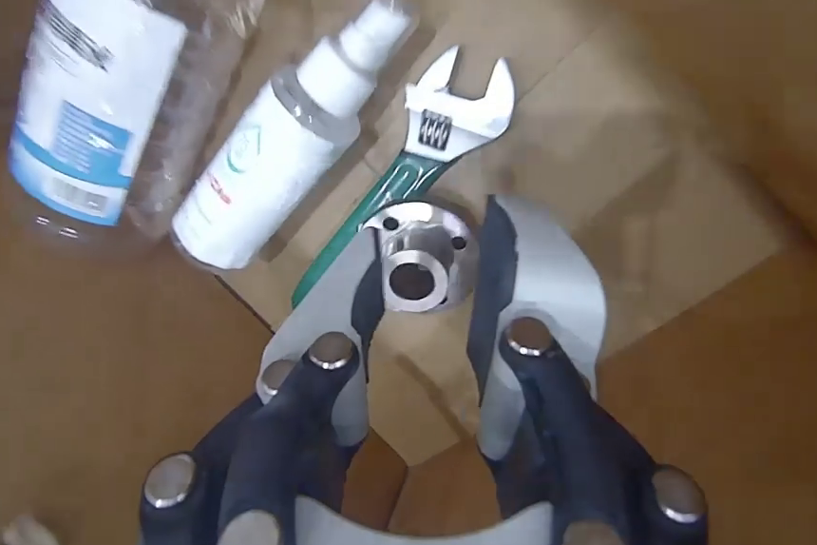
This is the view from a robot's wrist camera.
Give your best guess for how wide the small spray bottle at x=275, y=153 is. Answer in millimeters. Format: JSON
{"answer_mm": 36}

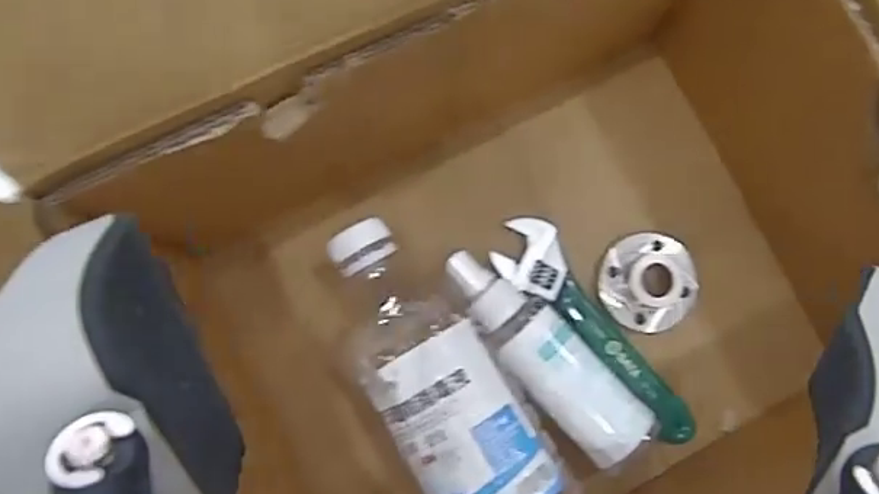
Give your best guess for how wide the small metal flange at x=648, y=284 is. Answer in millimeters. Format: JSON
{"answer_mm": 57}

